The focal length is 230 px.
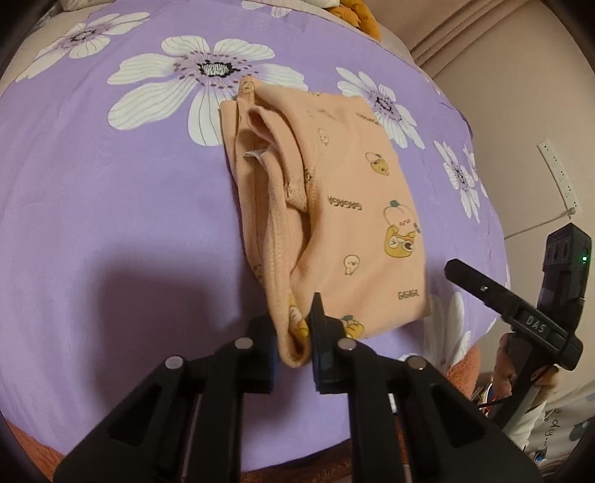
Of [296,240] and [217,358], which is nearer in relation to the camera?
[217,358]

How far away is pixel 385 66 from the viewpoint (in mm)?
449

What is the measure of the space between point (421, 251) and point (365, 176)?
0.254 ft

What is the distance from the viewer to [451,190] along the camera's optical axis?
0.382m

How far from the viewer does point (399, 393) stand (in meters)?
0.062

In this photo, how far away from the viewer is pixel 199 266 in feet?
0.396

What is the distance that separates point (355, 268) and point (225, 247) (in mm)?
81

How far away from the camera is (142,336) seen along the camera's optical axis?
0.297 ft

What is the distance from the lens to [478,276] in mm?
134

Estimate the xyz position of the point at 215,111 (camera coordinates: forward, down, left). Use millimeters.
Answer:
(167, -115, 73)

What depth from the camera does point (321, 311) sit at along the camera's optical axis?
0.337 feet

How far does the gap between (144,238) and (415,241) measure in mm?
193

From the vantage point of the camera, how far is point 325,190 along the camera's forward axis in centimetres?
14.0

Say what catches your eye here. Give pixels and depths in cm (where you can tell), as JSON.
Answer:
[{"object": "purple flowered bedspread", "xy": [111, 207], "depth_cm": 10.2}, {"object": "small peach garment", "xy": [345, 207], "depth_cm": 14.6}, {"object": "power strip", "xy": [558, 174]}]

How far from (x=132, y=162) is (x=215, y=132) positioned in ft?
0.233

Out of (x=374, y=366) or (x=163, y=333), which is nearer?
(x=374, y=366)

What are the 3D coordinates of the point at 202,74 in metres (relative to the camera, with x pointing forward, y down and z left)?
(0.176, -0.178, 0.101)
